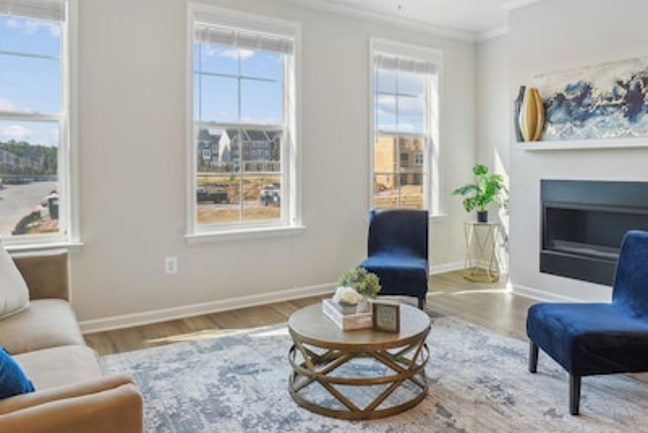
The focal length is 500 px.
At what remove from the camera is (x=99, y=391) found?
1313 mm

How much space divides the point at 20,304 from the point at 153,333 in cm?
122

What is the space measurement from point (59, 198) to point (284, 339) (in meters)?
1.87

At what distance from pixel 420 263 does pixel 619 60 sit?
7.14 ft

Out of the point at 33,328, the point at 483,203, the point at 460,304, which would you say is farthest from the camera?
the point at 483,203

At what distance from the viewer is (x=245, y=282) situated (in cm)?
435

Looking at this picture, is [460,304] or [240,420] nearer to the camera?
[240,420]

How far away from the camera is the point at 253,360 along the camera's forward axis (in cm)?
316

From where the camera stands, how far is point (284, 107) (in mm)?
4430

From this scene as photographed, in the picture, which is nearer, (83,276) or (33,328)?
(33,328)

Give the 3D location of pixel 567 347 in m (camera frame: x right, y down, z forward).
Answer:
(1.18, 0.63, 2.34)

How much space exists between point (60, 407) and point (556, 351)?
2.17 m

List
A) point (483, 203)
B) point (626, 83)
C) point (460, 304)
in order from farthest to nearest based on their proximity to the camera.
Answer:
point (483, 203)
point (460, 304)
point (626, 83)

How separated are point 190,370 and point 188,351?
322mm

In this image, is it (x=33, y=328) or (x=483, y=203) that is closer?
(x=33, y=328)

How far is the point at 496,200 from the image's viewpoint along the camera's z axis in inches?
206

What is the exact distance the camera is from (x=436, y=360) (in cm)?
303

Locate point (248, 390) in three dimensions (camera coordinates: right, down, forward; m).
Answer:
(-0.38, 0.90, 2.76)

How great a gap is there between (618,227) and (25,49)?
14.8 feet

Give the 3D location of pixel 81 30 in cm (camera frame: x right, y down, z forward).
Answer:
(-168, -132, 355)

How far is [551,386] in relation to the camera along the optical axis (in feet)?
8.67

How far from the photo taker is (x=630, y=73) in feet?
11.1

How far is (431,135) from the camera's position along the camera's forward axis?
17.3 ft
